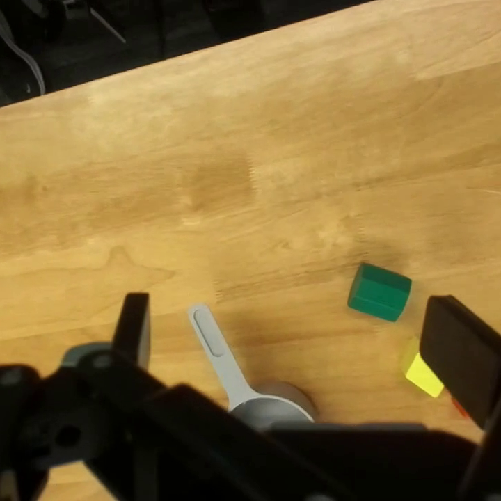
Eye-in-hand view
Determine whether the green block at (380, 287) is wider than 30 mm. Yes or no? yes
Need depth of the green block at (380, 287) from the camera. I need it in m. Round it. 0.39 m
